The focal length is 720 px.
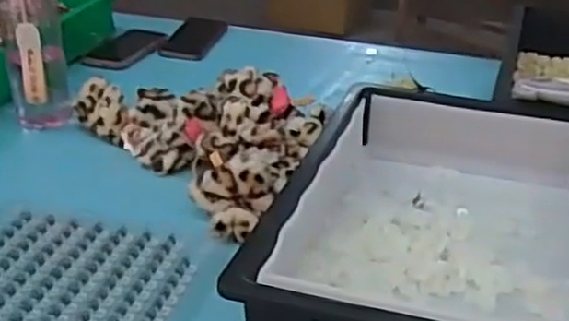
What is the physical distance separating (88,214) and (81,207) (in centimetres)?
2.1

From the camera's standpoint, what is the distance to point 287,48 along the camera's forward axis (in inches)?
49.95

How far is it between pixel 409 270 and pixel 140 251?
0.885 feet

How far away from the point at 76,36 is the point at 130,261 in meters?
0.543

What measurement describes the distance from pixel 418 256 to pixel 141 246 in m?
0.280

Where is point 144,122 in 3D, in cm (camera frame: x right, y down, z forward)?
(-17.8, -4.8, 93.4)

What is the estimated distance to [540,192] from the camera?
2.678ft

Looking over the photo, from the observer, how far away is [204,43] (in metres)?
1.281

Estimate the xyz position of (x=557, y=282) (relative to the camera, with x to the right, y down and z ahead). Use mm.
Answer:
(259, 115, 669)

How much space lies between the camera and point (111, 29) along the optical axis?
4.227ft

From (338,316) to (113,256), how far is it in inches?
11.30

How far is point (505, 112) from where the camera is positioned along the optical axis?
861 millimetres

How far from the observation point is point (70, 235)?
0.755 m

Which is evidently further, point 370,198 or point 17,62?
point 17,62

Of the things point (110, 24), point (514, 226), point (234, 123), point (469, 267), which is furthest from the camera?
point (110, 24)

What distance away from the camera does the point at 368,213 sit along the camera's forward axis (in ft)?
2.508

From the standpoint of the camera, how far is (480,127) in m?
0.860

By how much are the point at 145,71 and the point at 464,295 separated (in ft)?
2.284

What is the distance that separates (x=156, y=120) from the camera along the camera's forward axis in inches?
36.94

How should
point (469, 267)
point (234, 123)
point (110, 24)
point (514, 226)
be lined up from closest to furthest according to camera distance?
point (469, 267), point (514, 226), point (234, 123), point (110, 24)

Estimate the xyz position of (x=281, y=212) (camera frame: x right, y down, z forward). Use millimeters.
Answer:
(-3, 45, 625)

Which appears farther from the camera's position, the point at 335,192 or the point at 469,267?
the point at 335,192
